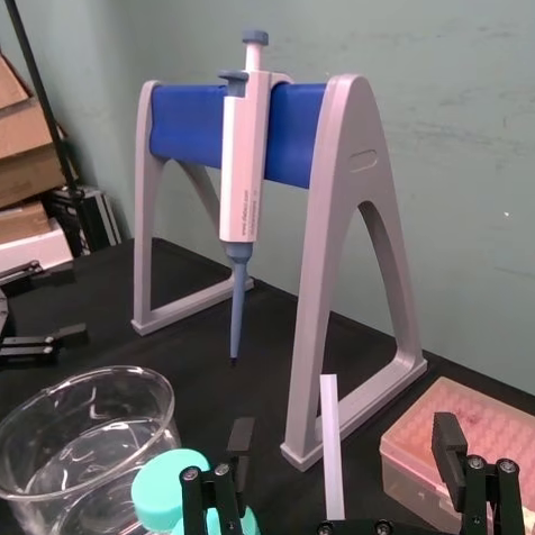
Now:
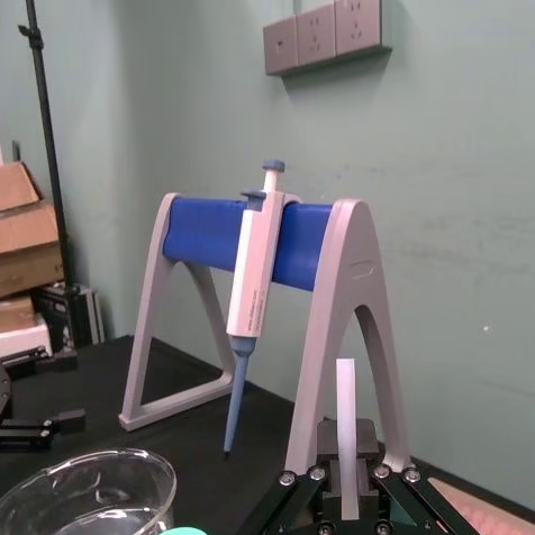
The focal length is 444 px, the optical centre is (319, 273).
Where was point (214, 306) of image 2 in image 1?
[213, 205]
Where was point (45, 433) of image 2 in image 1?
[48, 349]
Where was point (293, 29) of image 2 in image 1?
out of view
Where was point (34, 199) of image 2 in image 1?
[23, 97]
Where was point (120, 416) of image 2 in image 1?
[133, 321]
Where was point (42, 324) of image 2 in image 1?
[57, 228]
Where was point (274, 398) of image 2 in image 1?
[283, 295]
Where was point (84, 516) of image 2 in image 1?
[90, 430]
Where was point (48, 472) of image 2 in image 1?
[48, 392]
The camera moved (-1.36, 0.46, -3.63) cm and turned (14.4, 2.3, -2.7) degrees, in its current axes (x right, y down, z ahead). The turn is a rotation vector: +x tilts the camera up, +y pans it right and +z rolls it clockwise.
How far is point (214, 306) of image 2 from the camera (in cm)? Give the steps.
Match in image 1: (213, 205)
Lens distortion: small
Without the rotation = (213, 205) rotated by (-14.4, -2.3, 2.7) degrees = (196, 312)
Disparity in x = 196 − 214 = -18 px
Pixels from centre = 196 − 319 = -123 px
Depth = (focal length × move right − pixels from centre × move ahead) ÷ disparity = (444 × (-1.36) − (-123) × (-3.63)) ÷ (-18) = (-603.84 − 446.49) ÷ (-18) = -1050.33 ÷ (-18) = 58.4 cm
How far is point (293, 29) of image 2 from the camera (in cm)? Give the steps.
Match in image 1: out of view, so can't triangulate
Estimated depth ≈ 77.9 cm
